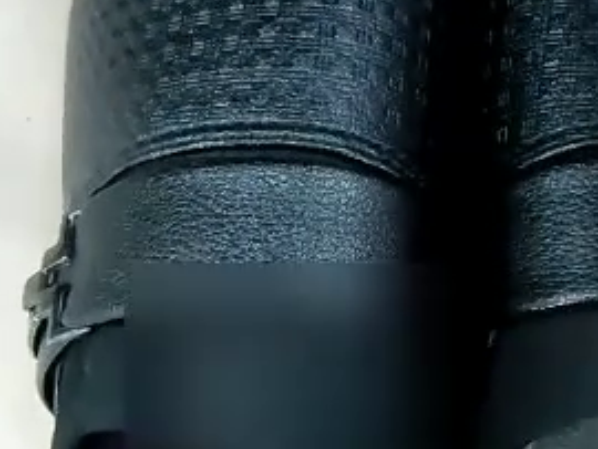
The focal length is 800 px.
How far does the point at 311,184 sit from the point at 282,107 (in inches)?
0.50

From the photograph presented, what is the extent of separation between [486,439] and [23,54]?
151mm

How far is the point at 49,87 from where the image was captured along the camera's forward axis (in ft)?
0.650

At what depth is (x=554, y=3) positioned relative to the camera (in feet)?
0.390

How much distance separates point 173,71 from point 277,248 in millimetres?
33

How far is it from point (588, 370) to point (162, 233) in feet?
0.203

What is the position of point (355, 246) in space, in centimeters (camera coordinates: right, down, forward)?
(0.8, 0.3, 10.9)

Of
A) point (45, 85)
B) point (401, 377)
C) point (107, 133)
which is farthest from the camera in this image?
point (45, 85)

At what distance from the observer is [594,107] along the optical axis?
0.370 ft

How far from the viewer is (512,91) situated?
0.122 metres

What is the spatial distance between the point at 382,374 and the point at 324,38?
5.1 centimetres

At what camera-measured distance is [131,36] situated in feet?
0.414

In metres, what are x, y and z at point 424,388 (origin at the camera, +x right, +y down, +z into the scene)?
(0.017, 0.022, 0.107)

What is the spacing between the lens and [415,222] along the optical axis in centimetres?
11.5

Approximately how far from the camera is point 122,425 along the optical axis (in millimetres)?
107

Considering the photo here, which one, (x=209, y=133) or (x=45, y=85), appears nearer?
(x=209, y=133)

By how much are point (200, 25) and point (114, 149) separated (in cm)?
2.3

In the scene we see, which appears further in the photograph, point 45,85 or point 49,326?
point 45,85

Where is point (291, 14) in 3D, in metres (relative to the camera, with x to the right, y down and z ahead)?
(-0.002, -0.032, 0.119)

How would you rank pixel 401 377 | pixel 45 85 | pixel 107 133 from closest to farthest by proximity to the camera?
pixel 401 377 → pixel 107 133 → pixel 45 85

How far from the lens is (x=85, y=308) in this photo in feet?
0.384

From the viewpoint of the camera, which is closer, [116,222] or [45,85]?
[116,222]

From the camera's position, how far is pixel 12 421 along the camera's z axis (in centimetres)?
22.3
